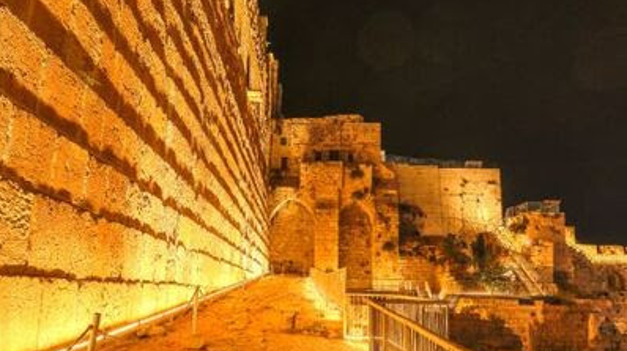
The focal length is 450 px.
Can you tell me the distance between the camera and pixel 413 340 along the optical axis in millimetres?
3541

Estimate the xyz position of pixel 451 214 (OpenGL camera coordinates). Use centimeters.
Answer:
(1086, -322, -3639)

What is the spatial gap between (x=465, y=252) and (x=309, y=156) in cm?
1314

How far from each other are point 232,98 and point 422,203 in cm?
2808

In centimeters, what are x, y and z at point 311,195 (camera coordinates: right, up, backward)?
(-22, -145, -3069)

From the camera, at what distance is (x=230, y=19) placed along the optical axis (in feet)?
36.1

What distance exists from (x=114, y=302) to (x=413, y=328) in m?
2.83

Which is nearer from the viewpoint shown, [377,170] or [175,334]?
[175,334]

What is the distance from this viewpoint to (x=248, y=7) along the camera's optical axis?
1425cm

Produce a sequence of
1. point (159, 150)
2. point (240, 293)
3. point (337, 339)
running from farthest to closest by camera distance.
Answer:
point (240, 293), point (337, 339), point (159, 150)

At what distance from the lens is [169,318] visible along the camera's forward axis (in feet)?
19.2

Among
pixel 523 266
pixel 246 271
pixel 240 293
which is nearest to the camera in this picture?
pixel 240 293

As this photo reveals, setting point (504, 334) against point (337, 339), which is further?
point (504, 334)

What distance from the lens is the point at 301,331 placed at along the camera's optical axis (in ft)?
26.0

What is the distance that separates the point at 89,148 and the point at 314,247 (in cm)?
2689

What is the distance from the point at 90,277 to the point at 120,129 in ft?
4.77

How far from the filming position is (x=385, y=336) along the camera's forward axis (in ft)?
14.9

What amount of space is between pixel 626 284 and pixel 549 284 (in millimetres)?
11711

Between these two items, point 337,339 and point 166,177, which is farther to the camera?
point 337,339

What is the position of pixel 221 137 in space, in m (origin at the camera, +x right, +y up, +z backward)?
(-1.94, 0.78, -9.34)

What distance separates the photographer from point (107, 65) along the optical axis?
3999 millimetres

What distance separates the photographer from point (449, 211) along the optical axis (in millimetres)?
36467

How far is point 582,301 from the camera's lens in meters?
20.8
